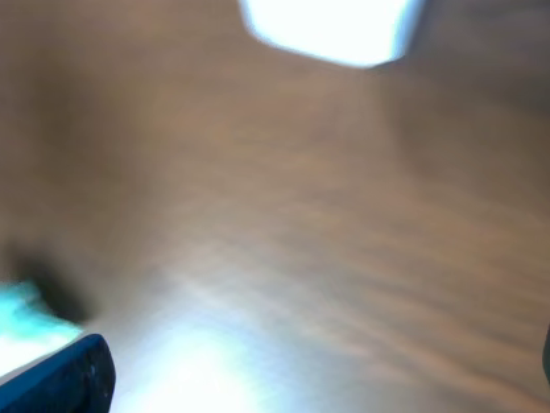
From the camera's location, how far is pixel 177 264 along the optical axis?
299mm

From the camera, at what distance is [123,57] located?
1.018ft

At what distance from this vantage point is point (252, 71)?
0.967 ft

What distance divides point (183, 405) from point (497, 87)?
0.979ft

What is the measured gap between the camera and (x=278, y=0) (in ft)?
0.778

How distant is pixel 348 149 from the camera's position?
282 mm

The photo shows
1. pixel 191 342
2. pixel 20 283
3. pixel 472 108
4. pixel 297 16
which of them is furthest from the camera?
pixel 20 283

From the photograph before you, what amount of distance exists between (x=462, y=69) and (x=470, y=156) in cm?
5.8

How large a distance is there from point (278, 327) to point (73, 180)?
0.176 metres

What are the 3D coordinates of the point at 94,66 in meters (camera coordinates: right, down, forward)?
(-0.126, -0.098, 0.314)

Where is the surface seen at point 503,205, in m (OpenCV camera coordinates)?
(0.149, -0.001, 0.265)

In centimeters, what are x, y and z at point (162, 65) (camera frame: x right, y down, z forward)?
(-7.7, -9.8, 30.5)

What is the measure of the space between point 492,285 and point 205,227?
0.194 m

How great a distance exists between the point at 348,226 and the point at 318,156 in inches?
2.00

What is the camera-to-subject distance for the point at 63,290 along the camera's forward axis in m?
0.312

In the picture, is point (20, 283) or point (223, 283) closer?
point (223, 283)

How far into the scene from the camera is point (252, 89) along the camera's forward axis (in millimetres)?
294

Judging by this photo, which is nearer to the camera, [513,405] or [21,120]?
[513,405]

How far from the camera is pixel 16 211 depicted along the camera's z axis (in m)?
0.319

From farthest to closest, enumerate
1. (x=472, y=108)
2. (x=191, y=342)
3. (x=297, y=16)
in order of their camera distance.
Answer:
(x=191, y=342) → (x=472, y=108) → (x=297, y=16)

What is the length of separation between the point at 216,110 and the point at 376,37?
11.8 cm

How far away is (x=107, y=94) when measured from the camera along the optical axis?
12.25 inches

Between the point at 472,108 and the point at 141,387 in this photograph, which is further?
the point at 141,387
